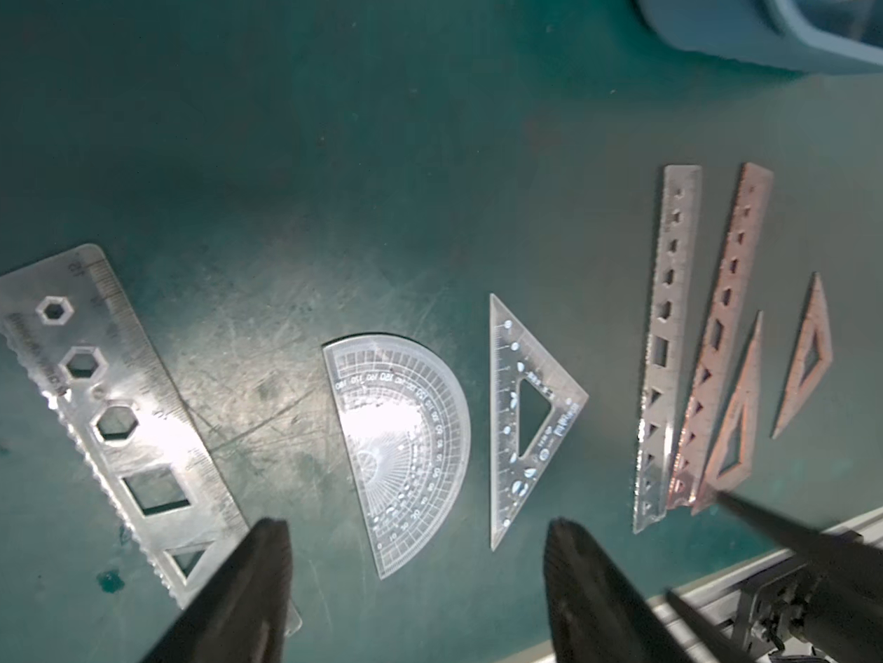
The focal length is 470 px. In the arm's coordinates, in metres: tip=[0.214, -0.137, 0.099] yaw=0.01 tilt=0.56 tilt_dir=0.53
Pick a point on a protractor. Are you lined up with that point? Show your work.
Protractor: pixel (404, 445)
Where the gripper would land: (302, 384)
Gap right in the image ≈ 0.042 m
Gap up in the image ≈ -0.033 m
Image right, in the arm's axes = (cos(yaw), sin(yaw)) = (cos(0.01), sin(0.01)) = (1.000, 0.010)
Image up, in the arm's axes = (-sin(yaw), cos(yaw)) = (-0.010, 1.000)
Move = gap right × image right + gap up × image up = 0.042 × (1.000, 0.010) + (-0.033) × (-0.010, 1.000) = (0.042, -0.033) m
New position = tip + move = (0.214, -0.137) + (0.042, -0.033) = (0.256, -0.170) m
Distance to move = √(0.042² + (-0.033)²) = 0.053 m
Lined up (within 0.02 m)? 0.053 ≥ 0.02, so no
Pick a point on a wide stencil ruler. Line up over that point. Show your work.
Wide stencil ruler: pixel (120, 399)
Where the gripper would land: (302, 384)
Gap right in the image ≈ -0.056 m
Gap up in the image ≈ 0.007 m (measured in the arm's xy plane; from this camera angle, the point appears below the landing spot)
Image right, in the arm's axes = (cos(yaw), sin(yaw)) = (cos(0.01), sin(0.01)) = (1.000, 0.010)
Image up, in the arm's axes = (-sin(yaw), cos(yaw)) = (-0.010, 1.000)
Move = gap right × image right + gap up × image up = -0.056 × (1.000, 0.010) + 0.007 × (-0.010, 1.000) = (-0.056, 0.006) m
New position = tip + move = (0.214, -0.137) + (-0.056, 0.006) = (0.158, -0.131) m
Distance to move = √((-0.056)² + 0.006²) = 0.056 m
Already lined up (within 0.02 m)? 0.056 ≥ 0.02, so no
